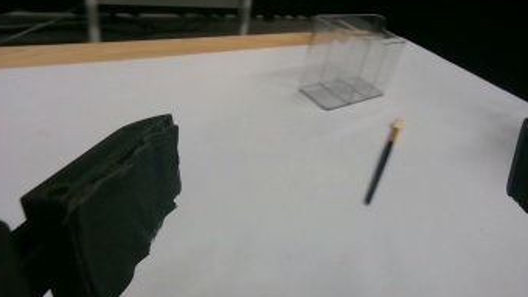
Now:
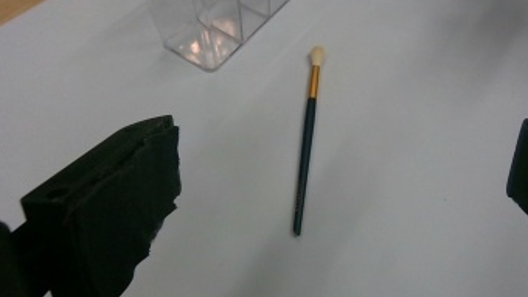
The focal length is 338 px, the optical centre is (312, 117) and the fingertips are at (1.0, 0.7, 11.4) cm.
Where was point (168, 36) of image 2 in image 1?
[305, 85]
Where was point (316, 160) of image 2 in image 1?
[387, 175]
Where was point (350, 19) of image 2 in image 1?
[422, 117]
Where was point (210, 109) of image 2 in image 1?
[320, 127]
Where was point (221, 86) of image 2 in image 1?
[330, 119]
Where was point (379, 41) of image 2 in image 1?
[442, 133]
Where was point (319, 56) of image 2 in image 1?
[399, 124]
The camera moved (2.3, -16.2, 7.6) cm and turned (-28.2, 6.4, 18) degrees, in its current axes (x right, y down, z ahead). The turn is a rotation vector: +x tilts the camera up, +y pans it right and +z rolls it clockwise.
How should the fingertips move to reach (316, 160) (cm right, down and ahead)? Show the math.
Same point in image 1: (387, 175)
Lens distortion: small
With the camera's turn undone = (387, 175) rotated by (28.2, -6.4, -18) degrees = (339, -14)
Shift in y = -14 - 160 = -174 px
Pixels from centre = -14 - 117 = -131 px
Depth = (focal length * move down - pixels from centre * move ahead) / shift = (338 * (-16.2) - (-131) * 7.6) / (-174) = (-5475.6 - (-995.6)) / (-174) = -4480 / (-174) = 25.7 cm
Right of the camera = (x - centre x) * depth / focal length = (316 - 312) * 25.7 / 338 = 0.3 cm
Down from the camera = (y - centre y) * depth / focal length = (160 - 117) * 25.7 / 338 = 3.3 cm
From the fingertips = (right, down, depth) - fingertips = (0.3, 3.3, 25.7) - (1.0, 0.7, 11.4) = (-0.7, 2.6, 14.3) cm
Would closing now pinch that exact spot? no
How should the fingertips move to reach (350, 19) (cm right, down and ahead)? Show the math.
Same point in image 1: (422, 117)
Lens distortion: small
With the camera's turn undone = (422, 117) rotated by (28.2, -6.4, -18) degrees = (361, -93)
Shift in y = -93 - 19 = -112 px
Pixels from centre = -93 - 117 = -210 px
Depth = (focal length * move down - pixels from centre * move ahead) / shift = (338 * (-16.2) - (-210) * 7.6) / (-112) = (-5475.6 - (-1596)) / (-112) = -3879.6 / (-112) = 34.6 cm
Right of the camera = (x - centre x) * depth / focal length = (350 - 312) * 34.6 / 338 = 3.9 cm
Down from the camera = (y - centre y) * depth / focal length = (19 - 117) * 34.6 / 338 = -10.0 cm
From the fingertips = (right, down, depth) - fingertips = (3.9, -10.0, 34.6) - (1.0, 0.7, 11.4) = (2.9, -10.7, 23.2) cm
Would closing now pinch that exact spot? no
